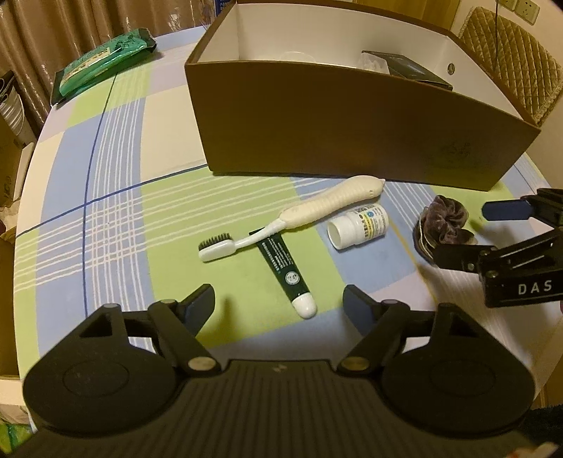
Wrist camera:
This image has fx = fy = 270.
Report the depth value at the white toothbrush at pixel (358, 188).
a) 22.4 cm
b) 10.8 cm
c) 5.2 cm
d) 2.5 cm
a)
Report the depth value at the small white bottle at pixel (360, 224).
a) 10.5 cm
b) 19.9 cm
b)
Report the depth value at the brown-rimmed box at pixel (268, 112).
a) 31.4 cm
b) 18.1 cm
b)
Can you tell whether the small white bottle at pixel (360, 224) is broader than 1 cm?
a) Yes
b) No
a)
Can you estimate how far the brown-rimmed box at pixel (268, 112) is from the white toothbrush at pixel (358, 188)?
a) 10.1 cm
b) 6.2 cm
a)
